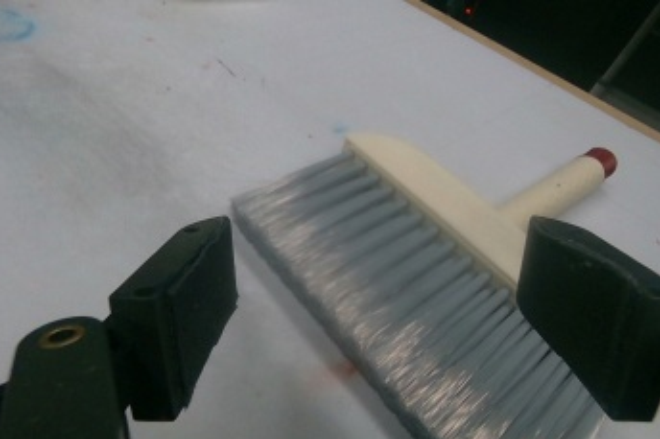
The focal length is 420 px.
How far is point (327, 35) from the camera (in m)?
0.35
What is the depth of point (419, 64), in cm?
35.5
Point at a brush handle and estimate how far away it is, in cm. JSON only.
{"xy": [570, 184], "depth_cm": 24.0}
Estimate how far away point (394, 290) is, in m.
0.16
